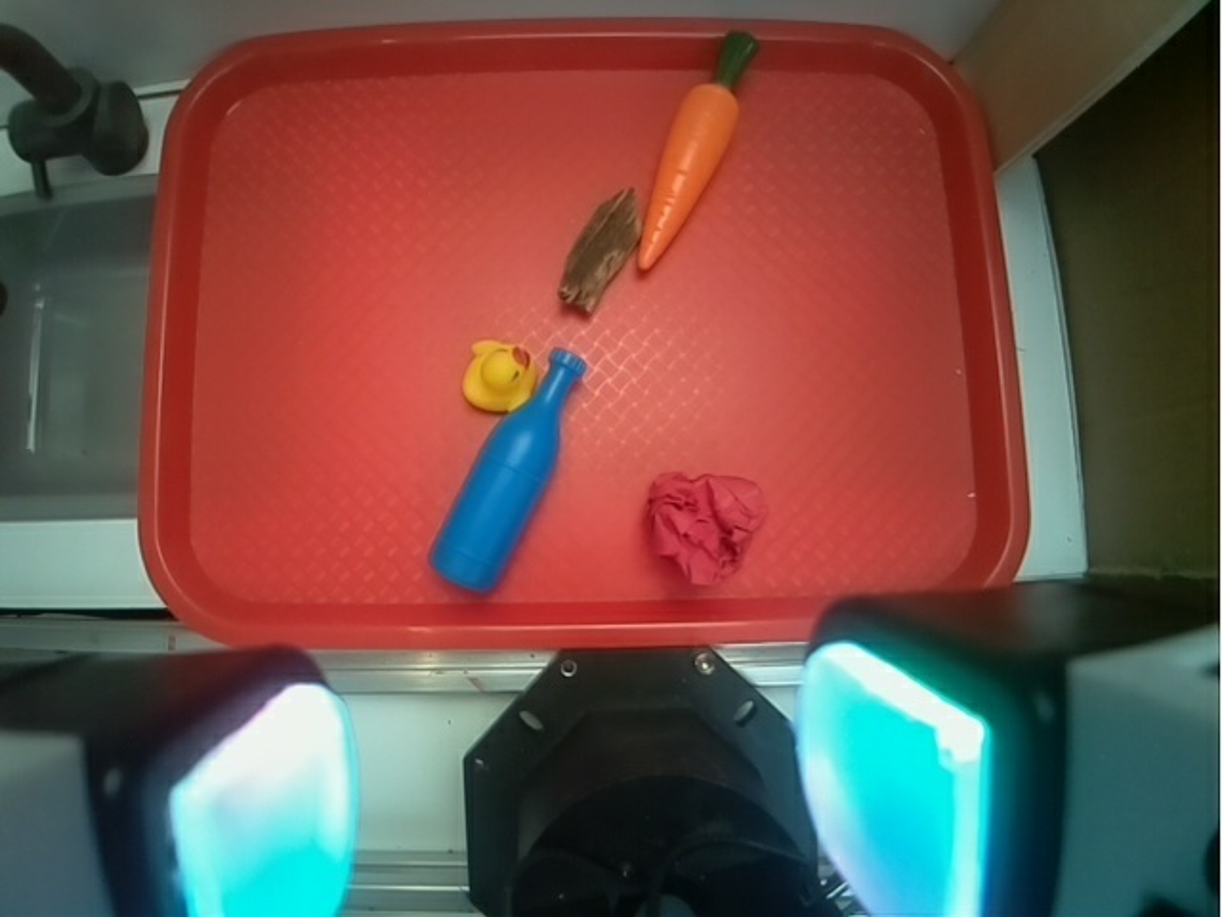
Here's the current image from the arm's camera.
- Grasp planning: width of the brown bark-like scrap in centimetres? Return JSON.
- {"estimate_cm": 2.5}
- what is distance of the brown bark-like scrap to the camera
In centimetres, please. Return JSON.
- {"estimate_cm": 28.9}
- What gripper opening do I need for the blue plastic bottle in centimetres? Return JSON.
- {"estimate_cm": 3.1}
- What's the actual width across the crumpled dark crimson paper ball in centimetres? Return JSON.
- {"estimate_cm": 4.0}
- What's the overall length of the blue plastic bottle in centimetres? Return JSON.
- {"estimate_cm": 10.9}
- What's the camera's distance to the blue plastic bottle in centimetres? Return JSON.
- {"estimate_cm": 26.6}
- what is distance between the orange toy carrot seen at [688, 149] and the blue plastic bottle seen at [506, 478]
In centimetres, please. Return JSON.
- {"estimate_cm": 17.7}
